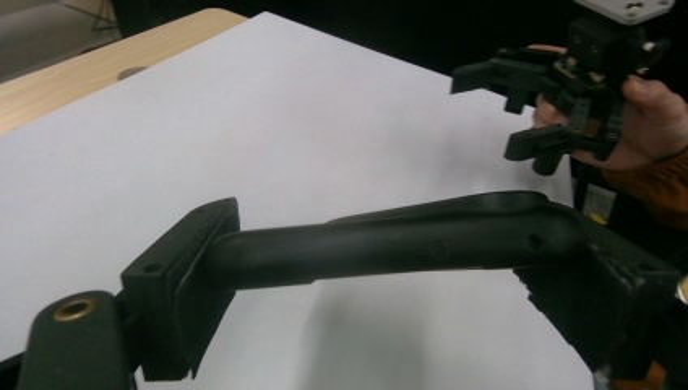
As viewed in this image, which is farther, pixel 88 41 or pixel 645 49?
pixel 88 41

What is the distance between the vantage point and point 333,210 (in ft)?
1.014

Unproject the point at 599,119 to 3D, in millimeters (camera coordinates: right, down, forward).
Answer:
(199, -58, 270)

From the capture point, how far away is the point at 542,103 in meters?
0.315

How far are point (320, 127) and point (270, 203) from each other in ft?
0.414

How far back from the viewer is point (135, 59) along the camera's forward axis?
450 millimetres

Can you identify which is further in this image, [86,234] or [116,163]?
[116,163]

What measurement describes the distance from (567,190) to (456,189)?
0.470 ft

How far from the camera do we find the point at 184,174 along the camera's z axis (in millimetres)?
304

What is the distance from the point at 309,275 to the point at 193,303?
0.024 m

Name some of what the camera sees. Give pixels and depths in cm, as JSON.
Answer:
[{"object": "case", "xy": [390, 239], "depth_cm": 7.3}]

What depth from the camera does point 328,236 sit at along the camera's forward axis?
0.075 metres

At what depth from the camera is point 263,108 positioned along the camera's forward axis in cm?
39.4

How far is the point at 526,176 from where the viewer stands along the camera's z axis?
40.0cm

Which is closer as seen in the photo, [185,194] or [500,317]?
[500,317]

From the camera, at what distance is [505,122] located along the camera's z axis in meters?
0.476

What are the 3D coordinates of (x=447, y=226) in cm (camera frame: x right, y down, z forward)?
(2.2, 0.7, 7.3)

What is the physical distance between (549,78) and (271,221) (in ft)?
0.880
